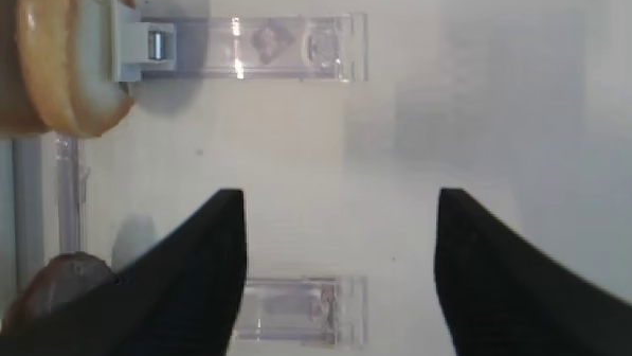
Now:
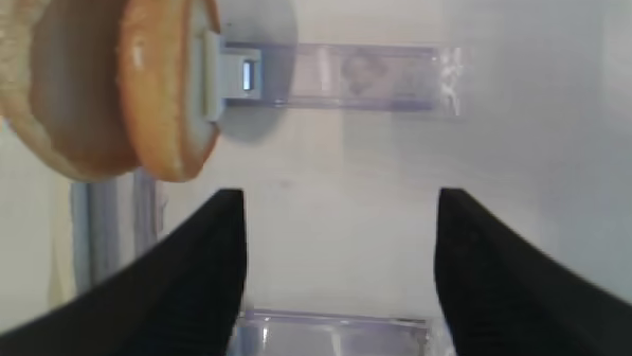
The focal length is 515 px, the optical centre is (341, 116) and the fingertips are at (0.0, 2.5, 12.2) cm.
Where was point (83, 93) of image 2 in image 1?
out of view
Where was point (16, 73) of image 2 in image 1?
out of view
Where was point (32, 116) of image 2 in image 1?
out of view
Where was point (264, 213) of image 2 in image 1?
[181, 181]
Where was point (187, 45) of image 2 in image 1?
[79, 0]
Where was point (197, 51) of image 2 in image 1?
[97, 14]
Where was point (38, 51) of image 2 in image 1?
out of view
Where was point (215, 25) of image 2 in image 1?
out of view
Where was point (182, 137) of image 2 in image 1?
[72, 85]
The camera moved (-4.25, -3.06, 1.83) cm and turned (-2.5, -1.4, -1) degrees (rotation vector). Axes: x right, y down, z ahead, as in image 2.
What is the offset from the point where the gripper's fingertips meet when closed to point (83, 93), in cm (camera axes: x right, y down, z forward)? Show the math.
In image 1: out of view, so can't triangulate
Estimated depth ≈ 19.8 cm
Right of the camera = (x − centre x) × depth / focal length = (83 − 341) × 19.8 / 515 = -9.9 cm
Down from the camera = (y − centre y) × depth / focal length = (93 − 116) × 19.8 / 515 = -0.9 cm
Offset = (right, down, depth) − fingertips = (-9.9, -0.9, 19.8) − (0.0, 2.5, 12.2) = (-9.9, -3.4, 7.6) cm
Between the fingers? no
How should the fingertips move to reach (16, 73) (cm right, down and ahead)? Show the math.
In image 1: out of view, so can't triangulate
Estimated depth ≈ 17.4 cm
Right of the camera = (x − centre x) × depth / focal length = (16 − 341) × 17.4 / 515 = -11.0 cm
Down from the camera = (y − centre y) × depth / focal length = (73 − 116) × 17.4 / 515 = -1.5 cm
Offset = (right, down, depth) − fingertips = (-11.0, -1.5, 17.4) − (0.0, 2.5, 12.2) = (-11.0, -4.0, 5.2) cm
Between the fingers? no
